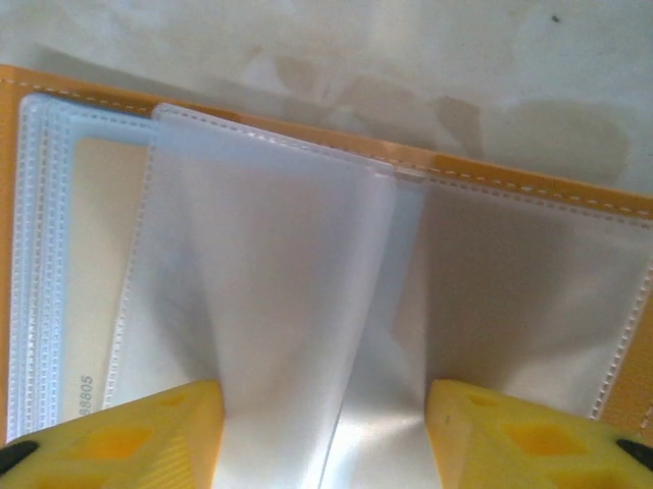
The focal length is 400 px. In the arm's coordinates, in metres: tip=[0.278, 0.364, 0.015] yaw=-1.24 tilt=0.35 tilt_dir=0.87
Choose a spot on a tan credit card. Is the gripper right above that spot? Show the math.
Tan credit card: at (107, 167)
Where the gripper would land: (329, 400)
Gap right in the image ≈ -0.049 m
Gap up in the image ≈ 0.054 m
Image right, in the arm's axes = (cos(yaw), sin(yaw)) = (cos(-1.24), sin(-1.24)) = (0.325, -0.946)
Image up, in the arm's axes = (-sin(yaw), cos(yaw)) = (0.946, 0.325)
Move = gap right · image right + gap up · image up = -0.049 · (0.325, -0.946) + 0.054 · (0.946, 0.325) = (0.035, 0.064) m
New position = tip + move = (0.278, 0.364) + (0.035, 0.064) = (0.313, 0.428) m
Length of the move = √(0.035² + 0.064²) = 0.073 m
Lined up (within 0.02 m)? 0.073 ≥ 0.02, so no
